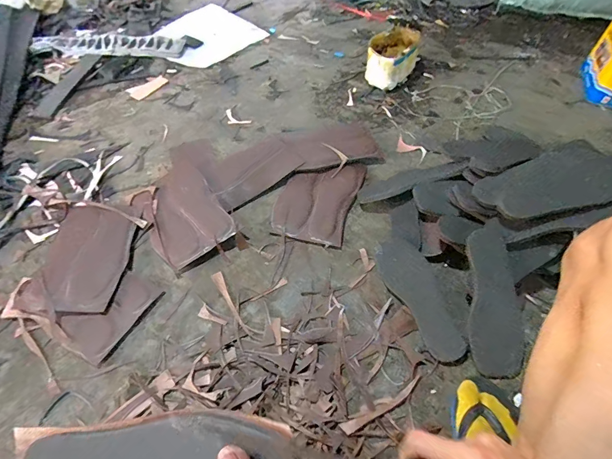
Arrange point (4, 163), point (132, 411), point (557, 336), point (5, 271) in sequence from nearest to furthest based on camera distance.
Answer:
point (557, 336), point (132, 411), point (5, 271), point (4, 163)

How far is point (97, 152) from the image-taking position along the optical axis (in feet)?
3.293

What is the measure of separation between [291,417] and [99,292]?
1.472 ft

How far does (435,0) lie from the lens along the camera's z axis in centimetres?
154.0

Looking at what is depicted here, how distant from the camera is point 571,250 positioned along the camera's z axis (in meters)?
0.410

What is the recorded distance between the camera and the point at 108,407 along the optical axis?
0.617 metres

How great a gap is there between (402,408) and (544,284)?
38.3 cm

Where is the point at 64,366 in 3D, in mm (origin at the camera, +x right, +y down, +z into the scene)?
(-455, 257, 658)

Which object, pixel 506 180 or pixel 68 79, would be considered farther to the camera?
pixel 68 79

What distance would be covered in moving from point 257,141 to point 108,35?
84.0 cm

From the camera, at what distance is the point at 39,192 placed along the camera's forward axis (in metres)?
0.899

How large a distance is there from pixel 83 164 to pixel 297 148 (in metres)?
0.593

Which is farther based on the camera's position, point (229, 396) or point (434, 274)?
point (434, 274)

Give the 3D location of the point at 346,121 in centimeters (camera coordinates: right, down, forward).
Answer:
(12.5, -33.2, 107.7)

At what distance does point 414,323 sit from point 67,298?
0.684m

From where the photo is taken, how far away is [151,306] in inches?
28.68

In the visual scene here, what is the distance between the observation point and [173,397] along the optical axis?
0.617 meters

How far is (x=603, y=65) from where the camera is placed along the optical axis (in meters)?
1.060

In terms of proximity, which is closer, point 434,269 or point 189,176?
point 434,269

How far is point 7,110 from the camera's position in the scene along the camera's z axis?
1.084 m

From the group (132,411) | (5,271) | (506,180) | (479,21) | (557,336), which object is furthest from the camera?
(479,21)

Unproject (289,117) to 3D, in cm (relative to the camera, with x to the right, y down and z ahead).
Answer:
(-5.2, -35.1, 109.3)

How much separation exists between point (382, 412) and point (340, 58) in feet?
3.846
